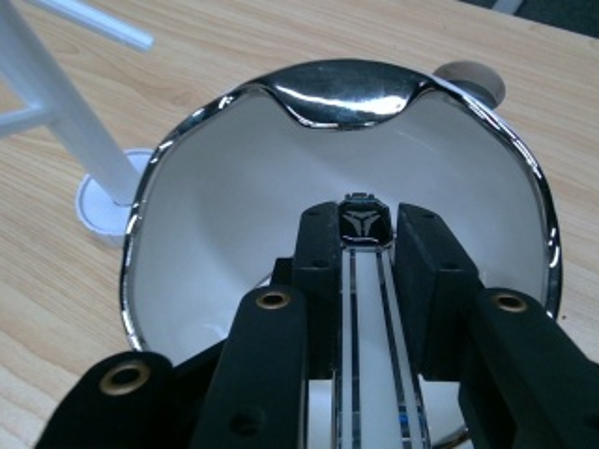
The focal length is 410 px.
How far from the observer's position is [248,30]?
1.033 ft

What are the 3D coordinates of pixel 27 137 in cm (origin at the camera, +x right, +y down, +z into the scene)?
(-18.0, -5.8, 28.5)

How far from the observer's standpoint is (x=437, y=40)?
0.288 m

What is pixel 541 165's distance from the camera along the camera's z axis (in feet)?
0.750

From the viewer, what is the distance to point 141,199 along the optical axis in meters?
0.132

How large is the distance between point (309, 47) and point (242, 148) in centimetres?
18.2

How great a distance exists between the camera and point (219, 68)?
11.72 inches

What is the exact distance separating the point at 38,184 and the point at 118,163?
0.089m

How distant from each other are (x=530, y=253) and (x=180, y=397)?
104mm

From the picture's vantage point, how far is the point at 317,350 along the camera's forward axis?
78mm

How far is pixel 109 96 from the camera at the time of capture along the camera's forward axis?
29.7cm

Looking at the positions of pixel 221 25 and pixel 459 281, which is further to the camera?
pixel 221 25

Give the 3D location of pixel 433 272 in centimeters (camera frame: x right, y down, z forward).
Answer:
(2.5, 0.9, 7.3)

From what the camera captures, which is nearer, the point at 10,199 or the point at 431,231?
the point at 431,231

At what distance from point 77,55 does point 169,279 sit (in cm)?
26.0

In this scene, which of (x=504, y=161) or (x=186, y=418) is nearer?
(x=186, y=418)

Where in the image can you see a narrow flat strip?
[364, 309]

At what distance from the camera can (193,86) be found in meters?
0.292
